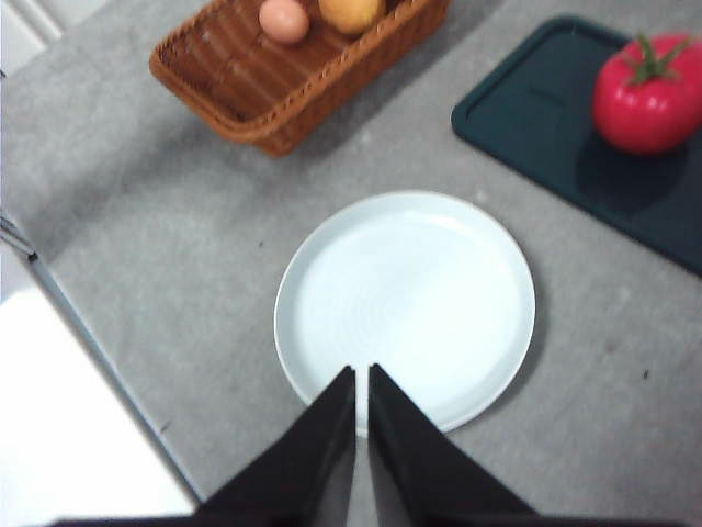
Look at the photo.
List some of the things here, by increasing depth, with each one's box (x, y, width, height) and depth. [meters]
1. red tomato: [592, 34, 110, 121]; 0.329 m
2. white plate: [274, 191, 261, 244]; 0.368 m
3. dark green tray: [452, 16, 250, 260]; 0.422 m
4. brown wicker basket: [149, 0, 302, 156]; 0.520 m

